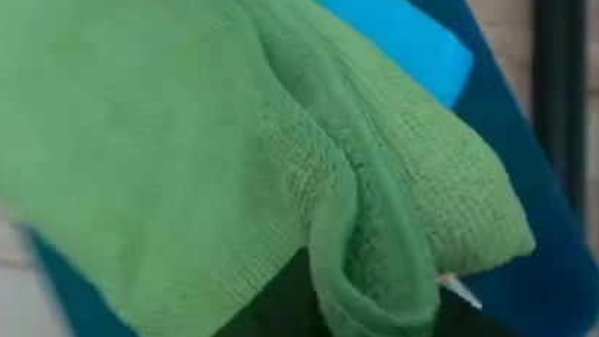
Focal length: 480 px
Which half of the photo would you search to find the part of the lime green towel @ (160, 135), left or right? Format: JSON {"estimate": "left"}
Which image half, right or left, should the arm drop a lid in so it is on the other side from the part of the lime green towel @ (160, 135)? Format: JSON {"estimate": "right"}
